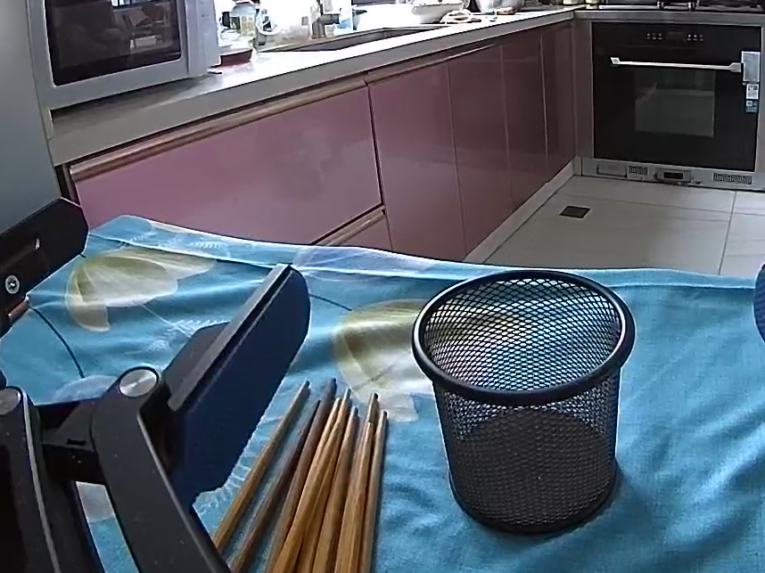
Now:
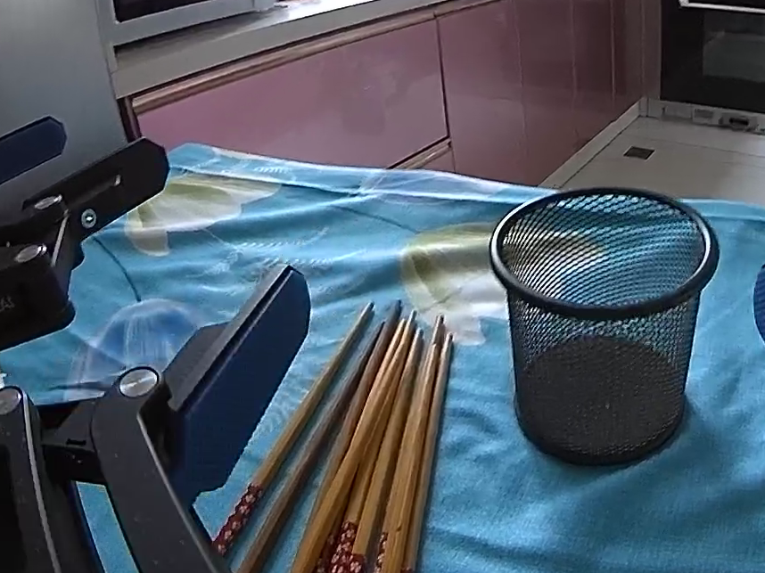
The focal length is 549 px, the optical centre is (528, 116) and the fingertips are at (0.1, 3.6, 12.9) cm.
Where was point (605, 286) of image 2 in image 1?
[526, 370]
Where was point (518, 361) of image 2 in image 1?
[448, 440]
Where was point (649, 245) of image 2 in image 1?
[568, 325]
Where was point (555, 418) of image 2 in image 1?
[488, 492]
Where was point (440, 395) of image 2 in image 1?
[377, 470]
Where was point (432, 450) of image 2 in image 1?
[372, 524]
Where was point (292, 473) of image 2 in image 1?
[240, 548]
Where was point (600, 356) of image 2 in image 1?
[529, 433]
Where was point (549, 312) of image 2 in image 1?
[473, 399]
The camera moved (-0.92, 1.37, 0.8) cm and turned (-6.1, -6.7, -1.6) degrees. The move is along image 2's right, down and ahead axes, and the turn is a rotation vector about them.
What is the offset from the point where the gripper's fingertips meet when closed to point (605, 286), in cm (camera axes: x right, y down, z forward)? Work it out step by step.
Same point in image 1: (526, 370)
Lens distortion: too large to triangulate
Estimated depth: about 22.9 cm
Right of the camera: about 3.4 cm
Down from the camera: about 7.4 cm
From the fingertips = (right, down, depth) - fingertips = (3.4, 7.4, 22.9) - (0.1, 3.6, 12.9) = (3.3, 3.8, 10.0) cm
Between the fingers? no
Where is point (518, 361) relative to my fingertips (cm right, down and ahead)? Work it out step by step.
Same point in image 1: (448, 440)
Lens distortion: too large to triangulate
Estimated depth: about 21.5 cm
Right of the camera: about -0.4 cm
Down from the camera: about 10.3 cm
From the fingertips = (right, down, depth) - fingertips = (-0.4, 10.3, 21.5) - (0.1, 3.6, 12.9) = (-0.5, 6.7, 8.6) cm
Between the fingers? no
